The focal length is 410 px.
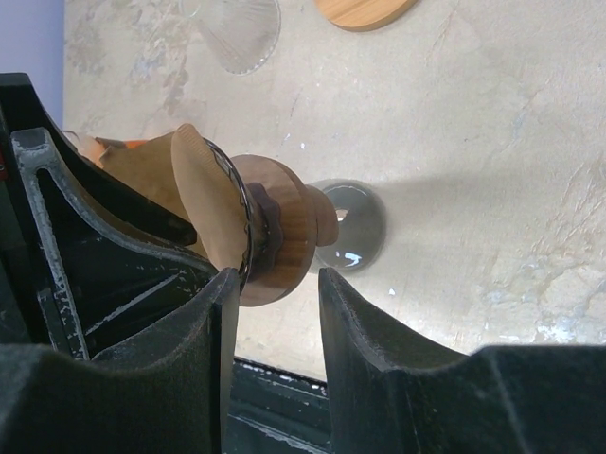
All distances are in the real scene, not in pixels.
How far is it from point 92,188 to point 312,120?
0.850 ft

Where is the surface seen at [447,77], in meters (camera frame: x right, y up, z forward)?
(0.116, 0.121, 0.338)

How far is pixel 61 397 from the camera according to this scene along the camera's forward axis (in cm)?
3.6

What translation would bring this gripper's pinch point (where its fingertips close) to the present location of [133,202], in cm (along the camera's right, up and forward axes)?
(-7.3, 2.9, 4.7)

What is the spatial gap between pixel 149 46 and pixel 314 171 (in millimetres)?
318

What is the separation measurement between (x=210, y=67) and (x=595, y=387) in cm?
50.7

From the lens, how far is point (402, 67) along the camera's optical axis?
35.7 cm

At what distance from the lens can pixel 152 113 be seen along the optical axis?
0.538 meters

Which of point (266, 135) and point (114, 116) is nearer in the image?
point (266, 135)

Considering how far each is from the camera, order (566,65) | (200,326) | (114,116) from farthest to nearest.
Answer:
(114,116) > (566,65) > (200,326)

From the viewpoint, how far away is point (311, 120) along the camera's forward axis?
406 mm

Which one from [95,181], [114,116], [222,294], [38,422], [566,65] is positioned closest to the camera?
[38,422]

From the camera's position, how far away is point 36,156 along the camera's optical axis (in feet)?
0.392

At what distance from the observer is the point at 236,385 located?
0.457m

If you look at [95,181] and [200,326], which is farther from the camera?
[95,181]

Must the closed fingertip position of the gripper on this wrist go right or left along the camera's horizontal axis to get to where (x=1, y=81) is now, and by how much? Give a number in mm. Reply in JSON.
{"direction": "left", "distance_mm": 110}

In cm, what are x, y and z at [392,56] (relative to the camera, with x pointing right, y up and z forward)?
(7.7, 14.8, 36.3)

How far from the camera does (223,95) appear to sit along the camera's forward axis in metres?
0.469

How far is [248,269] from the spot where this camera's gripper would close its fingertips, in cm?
6.0

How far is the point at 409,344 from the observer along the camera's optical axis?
79 millimetres

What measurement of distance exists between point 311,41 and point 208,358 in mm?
383

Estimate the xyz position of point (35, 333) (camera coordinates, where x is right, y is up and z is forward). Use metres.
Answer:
(-0.102, -0.041, 0.150)

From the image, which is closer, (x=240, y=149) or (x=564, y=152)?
(x=564, y=152)

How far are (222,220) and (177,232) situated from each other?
25mm

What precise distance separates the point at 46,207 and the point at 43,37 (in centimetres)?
70.3

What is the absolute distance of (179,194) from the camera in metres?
0.195

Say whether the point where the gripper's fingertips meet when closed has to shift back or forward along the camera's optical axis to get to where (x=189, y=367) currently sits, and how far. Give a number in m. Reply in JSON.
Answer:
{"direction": "back", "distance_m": 0.078}
